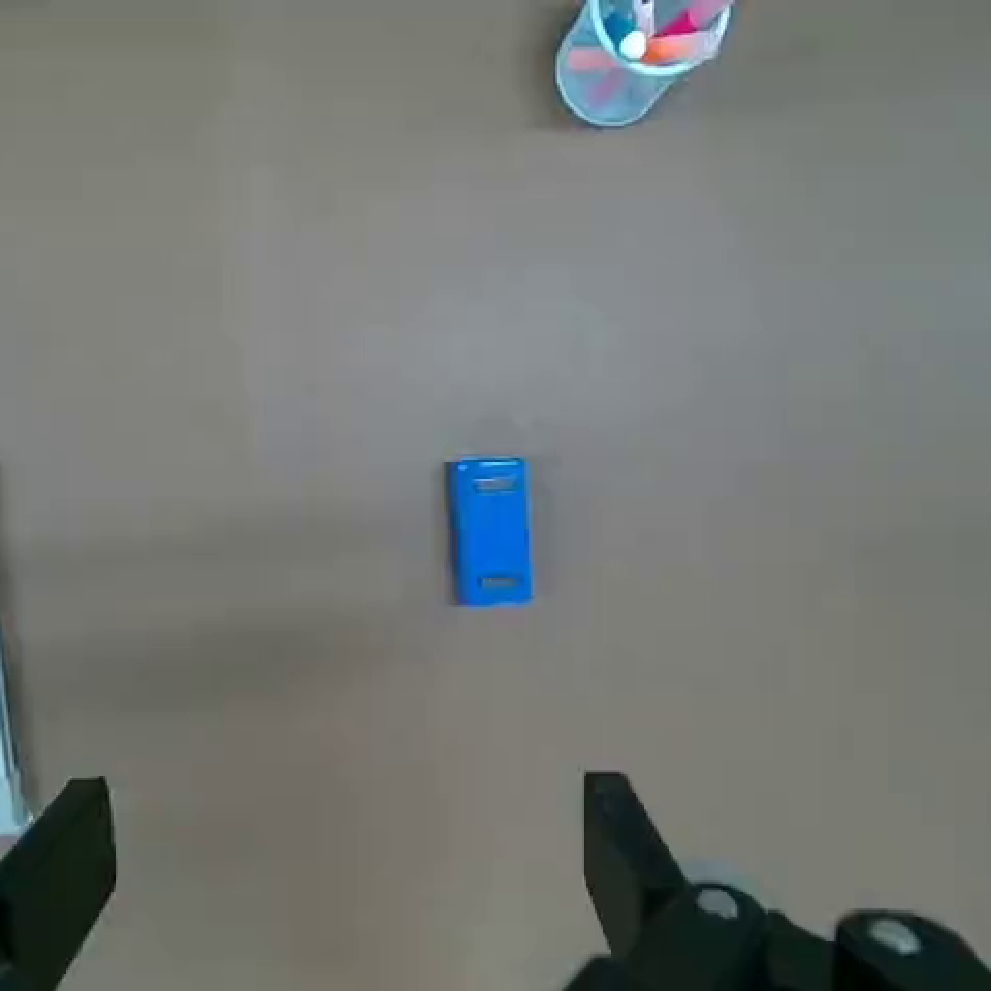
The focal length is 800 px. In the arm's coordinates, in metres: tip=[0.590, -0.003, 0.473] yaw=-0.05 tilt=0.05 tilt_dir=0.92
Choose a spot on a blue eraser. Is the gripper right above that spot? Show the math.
Blue eraser: pixel (486, 486)
Spot straight below the gripper: (372, 527)
Error right in the picture ≈ 0.083 m
Error up in the picture ≈ 0.032 m
Picture right, in the arm's axes = (cos(yaw), sin(yaw)) = (cos(-0.05), sin(-0.05)) = (0.999, -0.050)
Picture up, in the arm's axes = (-sin(yaw), cos(yaw)) = (0.050, 0.999)
Move = error right × picture right + error up × picture up = 0.083 × (0.999, -0.050) + 0.032 × (0.050, 0.999) = (0.085, 0.028) m
Target = tip + move = (0.590, -0.003) + (0.085, 0.028) = (0.675, 0.025) m
Length of the move = √(0.085² + 0.028²) = 0.089 m
Lined up (within 0.02 m)? 0.089 ≥ 0.02, so no
